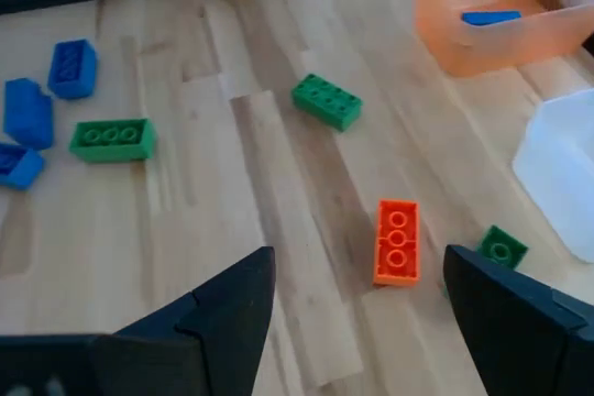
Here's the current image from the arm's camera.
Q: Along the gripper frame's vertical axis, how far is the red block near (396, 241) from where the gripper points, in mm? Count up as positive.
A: -73
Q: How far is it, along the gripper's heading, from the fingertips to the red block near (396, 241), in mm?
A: 152
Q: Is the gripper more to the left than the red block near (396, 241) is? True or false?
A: True.
